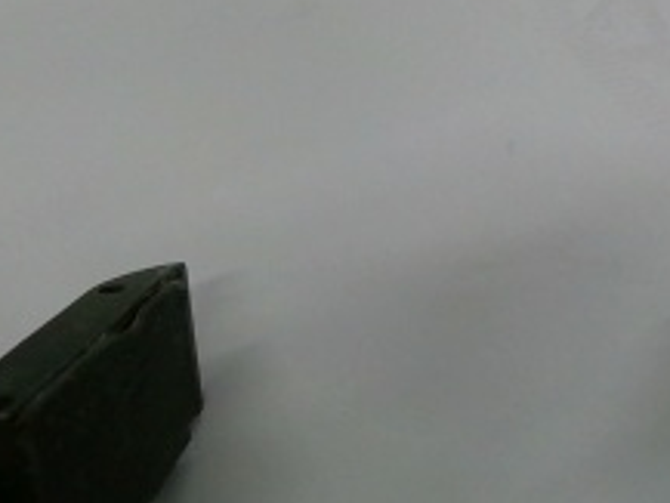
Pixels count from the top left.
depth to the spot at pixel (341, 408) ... 107 mm
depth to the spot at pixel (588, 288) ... 110 mm
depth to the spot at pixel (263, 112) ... 136 mm
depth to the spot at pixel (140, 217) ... 129 mm
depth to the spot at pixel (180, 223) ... 127 mm
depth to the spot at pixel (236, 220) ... 125 mm
